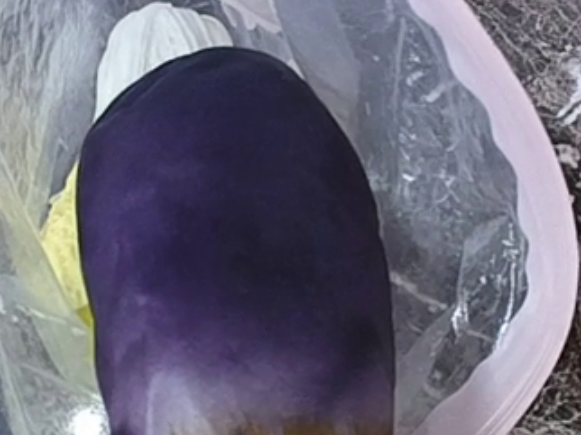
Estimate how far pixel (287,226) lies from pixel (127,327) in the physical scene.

Around 3.2 centimeters

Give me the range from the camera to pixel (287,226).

Around 10.3 centimeters

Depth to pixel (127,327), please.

Around 9.9 centimeters

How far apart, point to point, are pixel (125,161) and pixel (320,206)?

Around 3.7 centimeters

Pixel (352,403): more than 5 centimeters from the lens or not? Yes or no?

Yes

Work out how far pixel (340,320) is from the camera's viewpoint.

Around 9.7 centimeters

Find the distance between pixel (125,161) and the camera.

Around 11.2 centimeters

